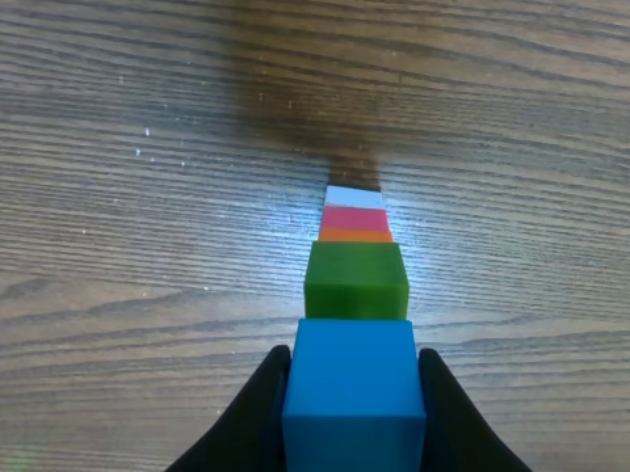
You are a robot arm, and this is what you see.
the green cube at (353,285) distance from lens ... 11.3 cm
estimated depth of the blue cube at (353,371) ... 8.5 cm
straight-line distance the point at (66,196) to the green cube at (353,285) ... 16.6 cm
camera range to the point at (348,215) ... 16.9 cm
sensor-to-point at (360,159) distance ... 19.6 cm
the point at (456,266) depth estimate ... 21.2 cm
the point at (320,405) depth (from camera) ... 7.9 cm
